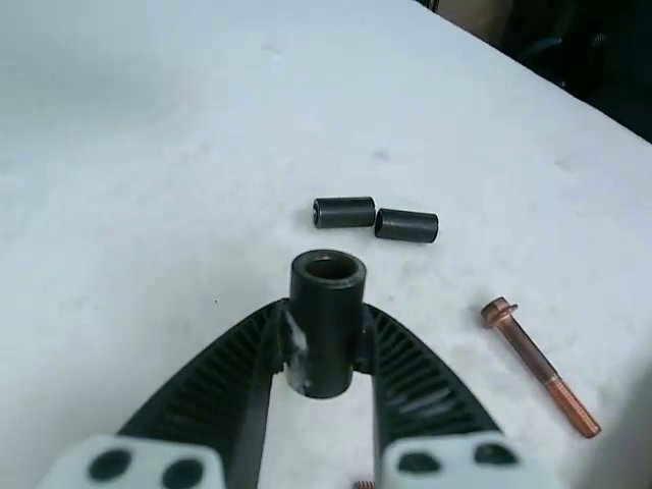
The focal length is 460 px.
Which is more close to camera, the surface at column 479, row 435 or the surface at column 264, row 169? surface at column 479, row 435
Work out how far the surface at column 184, row 80 is from the camera's viewpoint. (in cm) 34.6
I need to know which is nearer the camera, the surface at column 197, row 465 or the black sleeve near column 326, row 351. surface at column 197, row 465
From the camera, how far is the surface at column 568, row 137? (in cm) 40.0
Looking at this photo, is the surface at column 69, row 254 farther from the camera than the surface at column 162, row 402? yep
From the surface at column 479, row 435, how far is the black sleeve near column 326, row 351? (in cm) 4.9
How far is it from the surface at column 69, row 254 over to the surface at column 162, row 402? (in cm) 17.8
